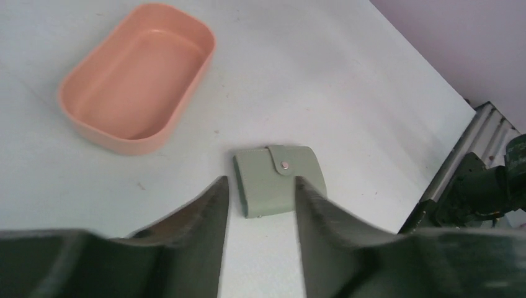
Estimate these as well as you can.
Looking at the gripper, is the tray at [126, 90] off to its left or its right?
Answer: For the tray at [126, 90], it's left.
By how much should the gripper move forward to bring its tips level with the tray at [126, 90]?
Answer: 163 millimetres or so.
